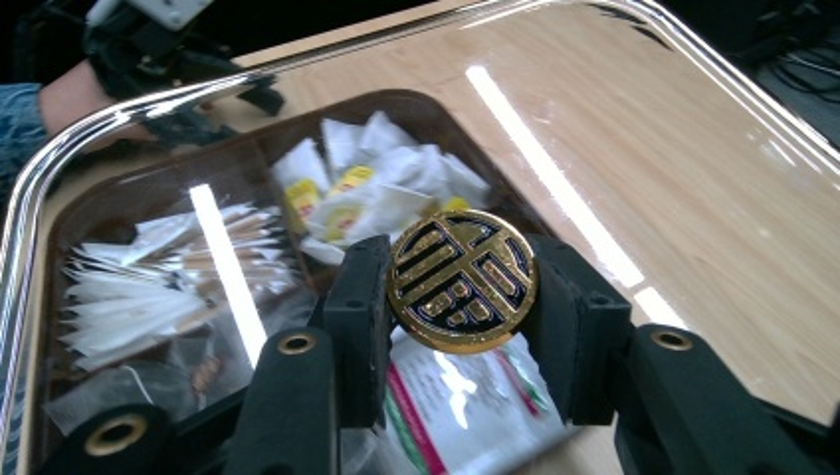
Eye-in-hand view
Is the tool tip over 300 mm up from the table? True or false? False
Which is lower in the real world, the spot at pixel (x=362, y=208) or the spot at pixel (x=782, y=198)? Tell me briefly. It's the spot at pixel (x=782, y=198).
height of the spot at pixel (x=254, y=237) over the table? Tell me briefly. Its height is 41 mm.
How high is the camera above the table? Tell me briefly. The camera is at 247 mm.
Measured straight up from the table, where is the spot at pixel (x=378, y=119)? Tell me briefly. It's 48 mm up.
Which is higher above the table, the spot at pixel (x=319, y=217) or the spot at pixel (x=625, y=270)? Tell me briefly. It's the spot at pixel (x=319, y=217).
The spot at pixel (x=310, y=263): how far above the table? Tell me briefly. Its height is 50 mm.
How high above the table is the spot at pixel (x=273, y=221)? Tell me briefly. It's 38 mm up.
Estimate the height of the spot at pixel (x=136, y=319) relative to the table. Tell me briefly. Its height is 55 mm.
